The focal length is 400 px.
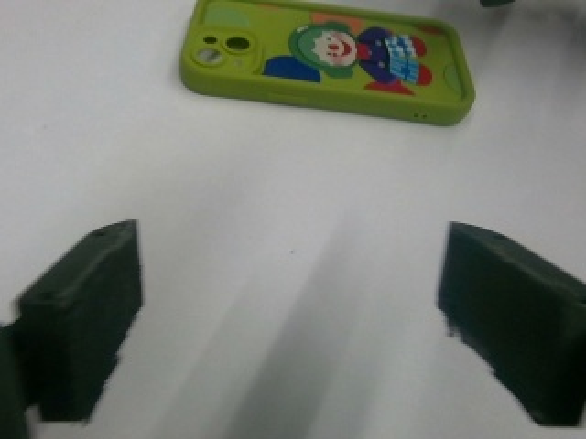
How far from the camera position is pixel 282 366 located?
137 millimetres

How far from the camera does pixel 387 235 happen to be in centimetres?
17.2

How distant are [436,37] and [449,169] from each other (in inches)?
3.55

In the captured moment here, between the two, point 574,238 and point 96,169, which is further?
point 574,238

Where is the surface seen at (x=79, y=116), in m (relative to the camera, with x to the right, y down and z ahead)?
(-0.100, -0.049, 0.177)

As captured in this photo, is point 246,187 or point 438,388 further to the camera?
point 246,187

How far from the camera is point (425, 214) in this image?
0.18m

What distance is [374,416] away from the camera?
0.13 m

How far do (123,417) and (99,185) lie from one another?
91mm

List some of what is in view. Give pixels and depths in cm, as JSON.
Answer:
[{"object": "green case", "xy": [326, 59], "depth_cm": 21.0}]

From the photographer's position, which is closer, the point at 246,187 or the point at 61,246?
the point at 61,246

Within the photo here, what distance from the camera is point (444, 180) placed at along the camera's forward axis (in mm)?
194

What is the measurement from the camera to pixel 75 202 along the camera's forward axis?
0.507 ft

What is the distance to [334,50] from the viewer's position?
0.21 metres

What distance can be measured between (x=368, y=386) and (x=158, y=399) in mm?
71

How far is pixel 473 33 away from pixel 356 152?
13.7 centimetres

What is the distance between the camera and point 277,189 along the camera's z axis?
0.572 feet

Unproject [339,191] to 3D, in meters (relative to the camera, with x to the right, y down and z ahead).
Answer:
(0.020, -0.013, 0.180)
